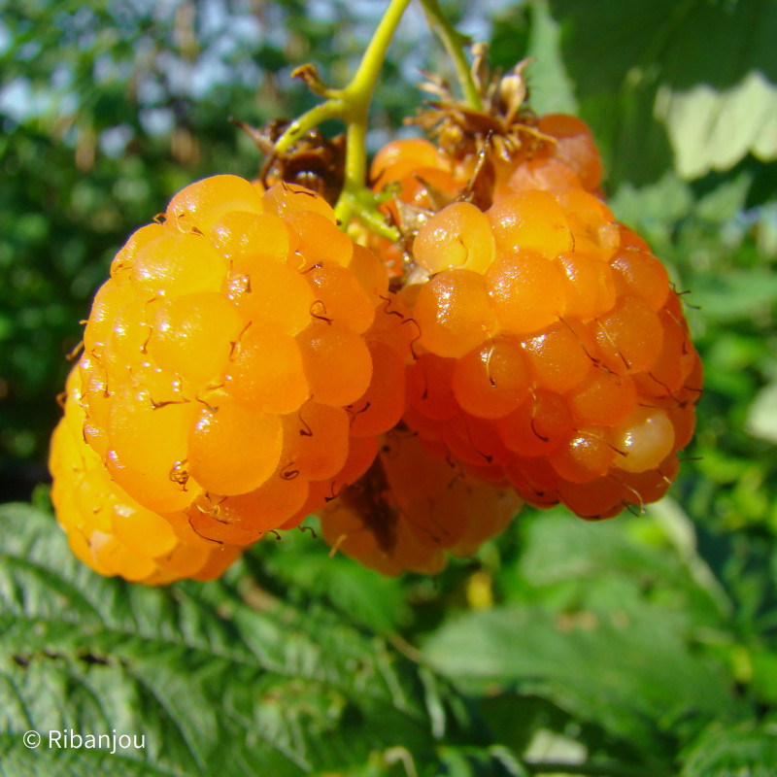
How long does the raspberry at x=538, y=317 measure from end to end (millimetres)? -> 24 mm.
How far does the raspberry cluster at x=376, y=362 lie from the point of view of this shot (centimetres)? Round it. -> 6 cm.
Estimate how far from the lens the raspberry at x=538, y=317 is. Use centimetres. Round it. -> 6 cm.
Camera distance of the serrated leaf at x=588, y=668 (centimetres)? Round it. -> 11 cm.
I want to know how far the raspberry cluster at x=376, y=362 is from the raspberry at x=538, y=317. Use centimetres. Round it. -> 1 cm.
